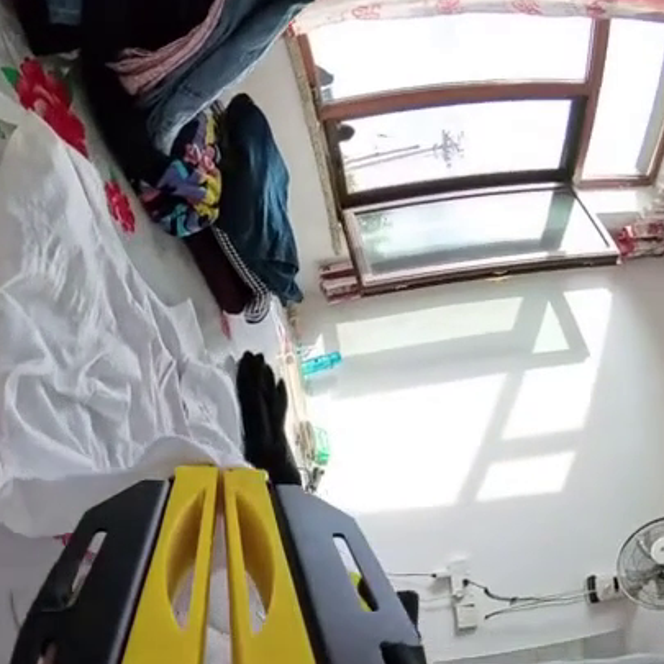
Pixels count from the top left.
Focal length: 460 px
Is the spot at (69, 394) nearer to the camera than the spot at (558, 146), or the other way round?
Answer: spot at (69, 394)
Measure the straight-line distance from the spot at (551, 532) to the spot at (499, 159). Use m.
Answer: 1.94
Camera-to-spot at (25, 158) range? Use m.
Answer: 0.32
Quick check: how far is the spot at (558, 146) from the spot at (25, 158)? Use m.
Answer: 2.83
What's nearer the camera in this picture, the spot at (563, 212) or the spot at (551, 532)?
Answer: spot at (551, 532)
